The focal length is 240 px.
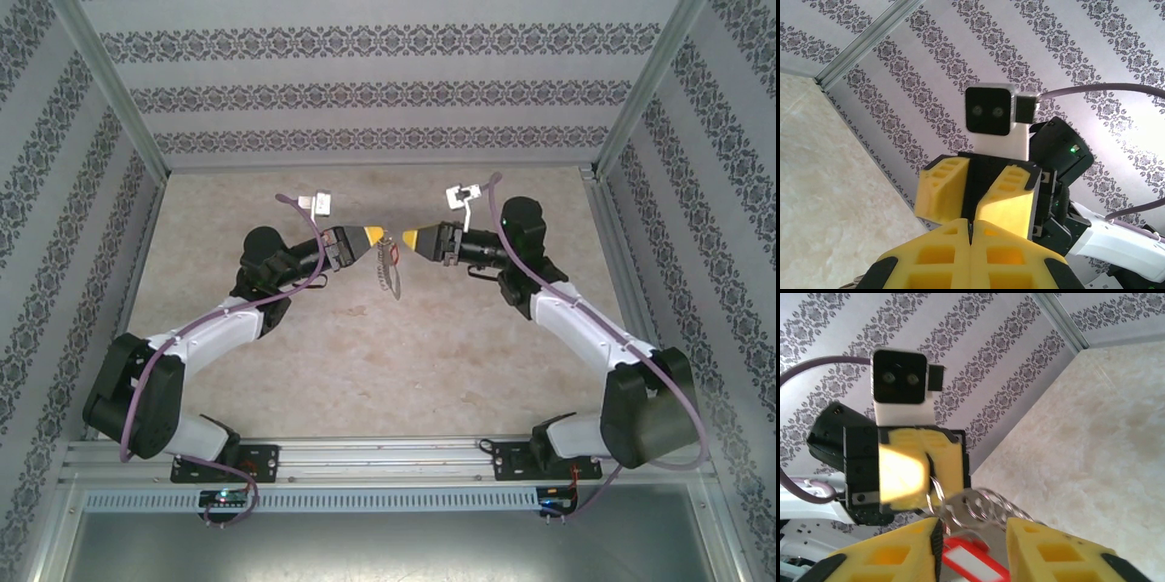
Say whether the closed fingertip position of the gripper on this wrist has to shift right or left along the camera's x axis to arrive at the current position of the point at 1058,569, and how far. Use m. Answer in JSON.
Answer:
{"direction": "right", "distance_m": 0.020}

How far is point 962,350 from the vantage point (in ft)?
2.32

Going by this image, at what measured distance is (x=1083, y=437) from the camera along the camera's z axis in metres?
0.50

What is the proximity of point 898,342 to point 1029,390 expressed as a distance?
43.5 centimetres

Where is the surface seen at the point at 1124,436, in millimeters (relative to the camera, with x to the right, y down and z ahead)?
(276, -6, 426)

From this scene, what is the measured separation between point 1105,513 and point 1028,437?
32.5cm

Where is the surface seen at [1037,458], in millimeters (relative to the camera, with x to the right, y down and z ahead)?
(157, 44, 576)

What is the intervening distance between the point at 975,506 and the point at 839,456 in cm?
19.0

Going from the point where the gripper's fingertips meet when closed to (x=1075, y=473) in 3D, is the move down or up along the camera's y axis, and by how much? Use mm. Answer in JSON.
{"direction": "down", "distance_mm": 31}

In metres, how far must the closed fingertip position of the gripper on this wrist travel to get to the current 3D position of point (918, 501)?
0.06

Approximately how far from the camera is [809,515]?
13.03 inches

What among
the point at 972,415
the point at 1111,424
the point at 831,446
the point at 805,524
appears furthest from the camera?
the point at 972,415

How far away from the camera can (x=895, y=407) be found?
0.19 meters

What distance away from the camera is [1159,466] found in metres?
0.35

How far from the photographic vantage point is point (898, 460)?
13.0 centimetres

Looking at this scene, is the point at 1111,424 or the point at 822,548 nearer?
the point at 822,548

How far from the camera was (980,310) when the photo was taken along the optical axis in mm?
687

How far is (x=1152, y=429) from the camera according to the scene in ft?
1.29

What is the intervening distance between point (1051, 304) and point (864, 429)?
73.8cm

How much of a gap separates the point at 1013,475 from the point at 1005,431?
0.24m

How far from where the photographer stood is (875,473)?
0.19 meters

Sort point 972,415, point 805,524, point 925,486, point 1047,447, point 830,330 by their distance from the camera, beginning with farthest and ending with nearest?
point 972,415
point 830,330
point 1047,447
point 805,524
point 925,486

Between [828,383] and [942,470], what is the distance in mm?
660

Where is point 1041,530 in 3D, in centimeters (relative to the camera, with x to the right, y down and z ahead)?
(2.3, 3.0, 7.8)

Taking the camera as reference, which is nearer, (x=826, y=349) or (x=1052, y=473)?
(x=1052, y=473)

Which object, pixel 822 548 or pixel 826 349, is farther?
pixel 826 349

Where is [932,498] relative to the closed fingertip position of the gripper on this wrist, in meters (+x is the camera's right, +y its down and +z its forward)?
(-0.024, -0.002, 0.042)
